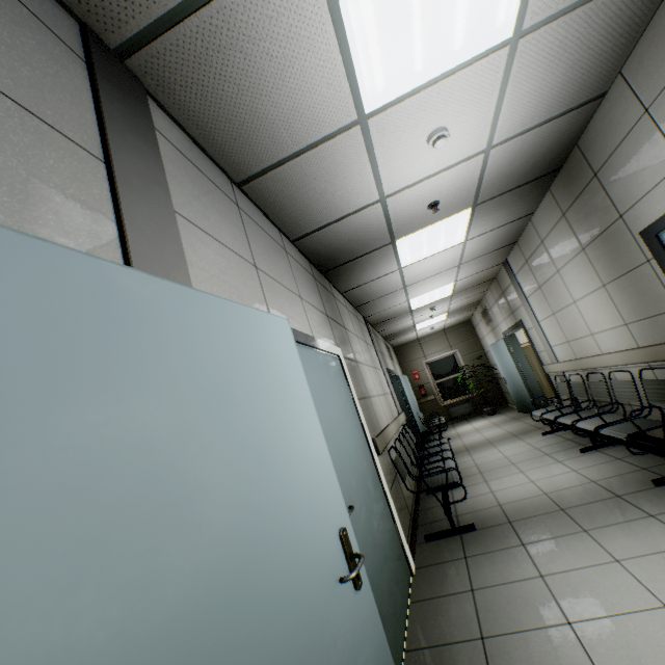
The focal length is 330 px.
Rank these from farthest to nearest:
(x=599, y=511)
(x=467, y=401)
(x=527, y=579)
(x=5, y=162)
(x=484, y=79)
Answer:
(x=467, y=401) → (x=599, y=511) → (x=527, y=579) → (x=484, y=79) → (x=5, y=162)

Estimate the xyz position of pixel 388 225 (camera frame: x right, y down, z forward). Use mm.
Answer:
(624, -1195, 3730)

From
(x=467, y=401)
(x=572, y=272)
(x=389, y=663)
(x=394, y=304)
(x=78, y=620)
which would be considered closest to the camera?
(x=78, y=620)

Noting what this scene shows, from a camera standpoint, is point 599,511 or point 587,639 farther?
point 599,511

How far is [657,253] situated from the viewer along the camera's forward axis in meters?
2.88

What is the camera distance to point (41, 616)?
486 millimetres

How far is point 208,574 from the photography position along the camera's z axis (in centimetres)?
75

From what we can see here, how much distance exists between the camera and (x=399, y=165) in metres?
2.79

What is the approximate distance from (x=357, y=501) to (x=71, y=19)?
2891 mm

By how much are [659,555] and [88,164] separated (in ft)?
12.4

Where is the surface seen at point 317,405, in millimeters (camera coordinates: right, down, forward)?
(-103, 502, 2279)

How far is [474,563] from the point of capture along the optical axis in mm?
2828

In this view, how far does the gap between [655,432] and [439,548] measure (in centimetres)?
302

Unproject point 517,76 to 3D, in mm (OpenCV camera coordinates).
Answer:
(1284, -1774, 2303)

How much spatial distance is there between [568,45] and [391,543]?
12.5 feet

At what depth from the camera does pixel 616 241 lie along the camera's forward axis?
3.35m

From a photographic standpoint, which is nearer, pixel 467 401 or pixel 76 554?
pixel 76 554

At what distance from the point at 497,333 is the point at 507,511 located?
6562mm

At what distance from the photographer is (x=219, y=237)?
6.08 ft

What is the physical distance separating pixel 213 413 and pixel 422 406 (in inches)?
477

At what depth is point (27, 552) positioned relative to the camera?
19.6 inches

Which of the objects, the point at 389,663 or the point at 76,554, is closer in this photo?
the point at 76,554

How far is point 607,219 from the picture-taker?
11.0 feet
